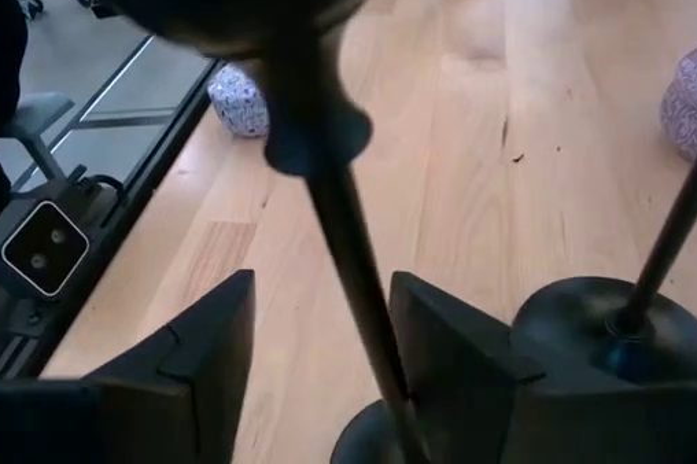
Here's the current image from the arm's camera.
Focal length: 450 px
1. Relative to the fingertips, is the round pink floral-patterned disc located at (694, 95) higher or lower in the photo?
higher
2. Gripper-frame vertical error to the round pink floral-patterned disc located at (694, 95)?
up 1.4 inches
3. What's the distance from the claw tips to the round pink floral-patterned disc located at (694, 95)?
8.3 inches
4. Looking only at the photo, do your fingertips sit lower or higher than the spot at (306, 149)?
lower
